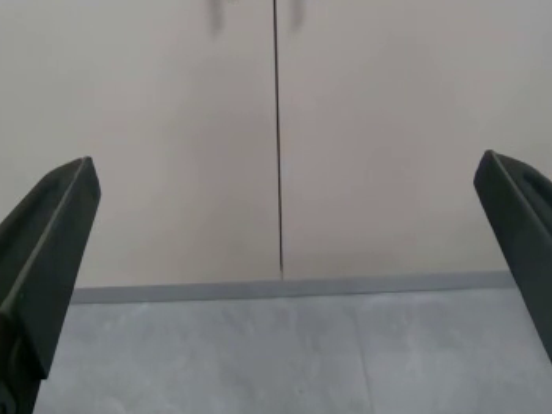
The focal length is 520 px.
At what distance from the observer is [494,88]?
0.592m

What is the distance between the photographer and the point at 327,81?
57.3 centimetres

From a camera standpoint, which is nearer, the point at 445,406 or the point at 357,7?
the point at 357,7

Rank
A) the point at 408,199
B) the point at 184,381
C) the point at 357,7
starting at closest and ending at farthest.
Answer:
the point at 357,7, the point at 408,199, the point at 184,381

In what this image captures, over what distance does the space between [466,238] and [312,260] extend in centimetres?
23.0

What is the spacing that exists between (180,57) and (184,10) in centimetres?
5.3

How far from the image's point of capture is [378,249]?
772 mm

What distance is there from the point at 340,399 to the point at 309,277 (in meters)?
0.189

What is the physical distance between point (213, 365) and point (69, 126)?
44.8cm

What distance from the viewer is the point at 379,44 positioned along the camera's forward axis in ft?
1.792

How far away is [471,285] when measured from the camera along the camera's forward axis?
919mm

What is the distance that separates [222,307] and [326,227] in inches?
11.25

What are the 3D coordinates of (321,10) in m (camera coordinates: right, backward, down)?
(0.046, -0.517, -0.201)

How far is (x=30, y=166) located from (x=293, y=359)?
49.8 cm

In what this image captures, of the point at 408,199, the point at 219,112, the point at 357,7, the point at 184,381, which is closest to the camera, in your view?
the point at 357,7

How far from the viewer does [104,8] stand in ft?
1.643

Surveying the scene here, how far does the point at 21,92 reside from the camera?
555 mm

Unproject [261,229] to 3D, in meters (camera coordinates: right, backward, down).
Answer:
(-0.021, -0.728, 0.032)

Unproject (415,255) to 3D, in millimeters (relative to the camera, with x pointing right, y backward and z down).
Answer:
(212, -784, 74)

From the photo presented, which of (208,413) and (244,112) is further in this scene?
(208,413)

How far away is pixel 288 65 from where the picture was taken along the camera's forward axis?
0.557 m

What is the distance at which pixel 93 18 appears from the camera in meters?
0.506
